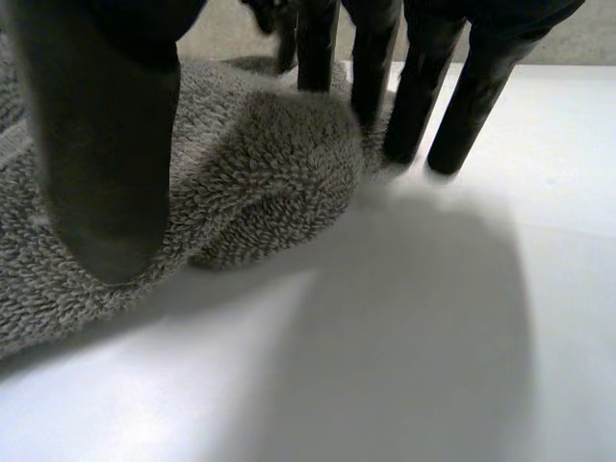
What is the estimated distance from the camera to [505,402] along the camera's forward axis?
0.595 feet

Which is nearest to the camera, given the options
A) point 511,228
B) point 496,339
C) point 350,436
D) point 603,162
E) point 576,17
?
point 350,436

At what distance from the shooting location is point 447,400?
0.18 meters

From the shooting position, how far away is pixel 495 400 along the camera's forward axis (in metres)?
0.18

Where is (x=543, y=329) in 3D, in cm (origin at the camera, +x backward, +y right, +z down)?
(-21.1, 13.4, 5.7)

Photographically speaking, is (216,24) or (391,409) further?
(216,24)

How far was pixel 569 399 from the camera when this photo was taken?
18.1cm

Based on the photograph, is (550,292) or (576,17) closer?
(550,292)

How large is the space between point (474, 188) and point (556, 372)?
0.533ft

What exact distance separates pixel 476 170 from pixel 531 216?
69 millimetres

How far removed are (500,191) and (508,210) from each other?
0.085 feet

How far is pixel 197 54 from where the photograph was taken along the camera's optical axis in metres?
0.80

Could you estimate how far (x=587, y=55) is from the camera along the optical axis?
543 mm

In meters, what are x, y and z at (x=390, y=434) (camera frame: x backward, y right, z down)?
(-0.174, 0.040, 0.096)

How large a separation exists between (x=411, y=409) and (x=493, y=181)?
0.21 metres

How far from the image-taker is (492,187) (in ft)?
1.02

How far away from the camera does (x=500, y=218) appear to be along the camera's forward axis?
0.926 ft

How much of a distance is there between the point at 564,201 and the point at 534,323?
5.03 inches

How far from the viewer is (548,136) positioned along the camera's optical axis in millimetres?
367

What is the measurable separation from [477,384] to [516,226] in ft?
0.44

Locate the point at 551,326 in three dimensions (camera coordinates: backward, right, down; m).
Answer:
(-0.212, 0.139, 0.056)

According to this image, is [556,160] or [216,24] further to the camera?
[216,24]

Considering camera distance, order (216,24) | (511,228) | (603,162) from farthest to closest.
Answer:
(216,24) → (603,162) → (511,228)
